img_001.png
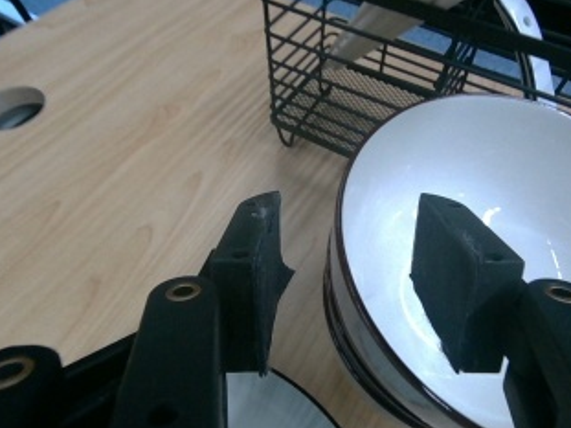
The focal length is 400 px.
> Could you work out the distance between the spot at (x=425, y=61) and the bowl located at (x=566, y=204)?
23.1 cm
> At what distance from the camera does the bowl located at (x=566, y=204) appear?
15.1 cm
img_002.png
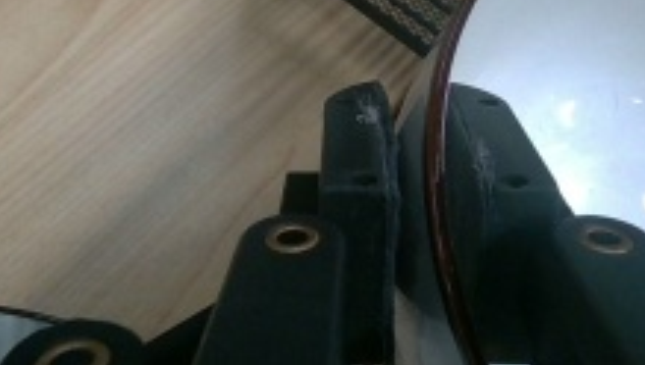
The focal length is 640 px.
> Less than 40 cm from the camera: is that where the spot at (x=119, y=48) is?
yes
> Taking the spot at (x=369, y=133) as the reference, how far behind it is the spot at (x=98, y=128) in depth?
11.3 cm
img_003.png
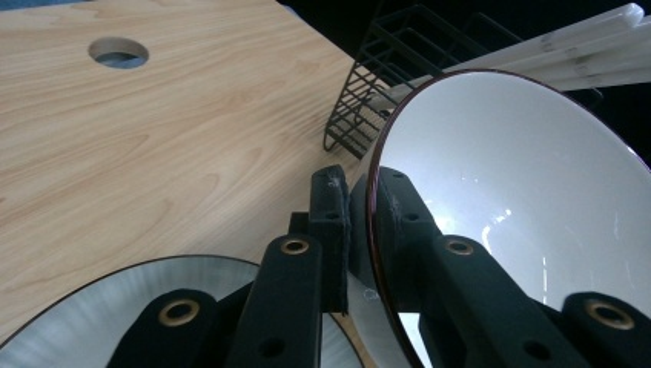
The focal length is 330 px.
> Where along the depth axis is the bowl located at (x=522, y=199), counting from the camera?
18.0 cm
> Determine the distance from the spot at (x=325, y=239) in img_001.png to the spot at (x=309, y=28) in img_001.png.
22.7 cm
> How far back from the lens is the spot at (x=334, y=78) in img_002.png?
24.1 cm
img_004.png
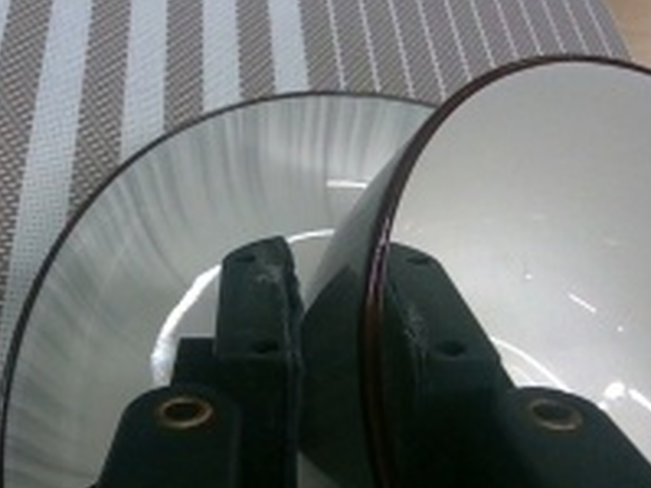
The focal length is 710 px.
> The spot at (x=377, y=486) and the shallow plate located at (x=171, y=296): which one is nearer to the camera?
the spot at (x=377, y=486)
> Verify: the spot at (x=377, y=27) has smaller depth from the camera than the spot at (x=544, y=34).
yes
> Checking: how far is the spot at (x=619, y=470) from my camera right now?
6.5 cm
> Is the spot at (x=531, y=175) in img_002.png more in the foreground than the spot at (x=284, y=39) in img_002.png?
yes
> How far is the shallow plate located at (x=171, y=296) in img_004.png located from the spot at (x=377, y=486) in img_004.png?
8.8 cm
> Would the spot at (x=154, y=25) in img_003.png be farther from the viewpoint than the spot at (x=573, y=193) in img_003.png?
yes
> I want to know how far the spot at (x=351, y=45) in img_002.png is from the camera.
25.1 cm
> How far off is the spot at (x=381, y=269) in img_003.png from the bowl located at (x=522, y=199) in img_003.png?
13.9 cm
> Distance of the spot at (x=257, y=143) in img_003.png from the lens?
30.2 cm
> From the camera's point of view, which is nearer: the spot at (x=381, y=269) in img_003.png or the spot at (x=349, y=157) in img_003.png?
the spot at (x=381, y=269) in img_003.png
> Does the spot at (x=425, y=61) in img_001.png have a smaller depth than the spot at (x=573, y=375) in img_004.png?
no
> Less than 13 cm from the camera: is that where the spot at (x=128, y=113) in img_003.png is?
no
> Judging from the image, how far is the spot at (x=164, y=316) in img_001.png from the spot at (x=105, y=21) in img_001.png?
40.1 cm
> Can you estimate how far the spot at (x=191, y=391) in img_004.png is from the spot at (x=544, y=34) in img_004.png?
26.6 cm
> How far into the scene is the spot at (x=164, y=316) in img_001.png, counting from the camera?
6.7 cm
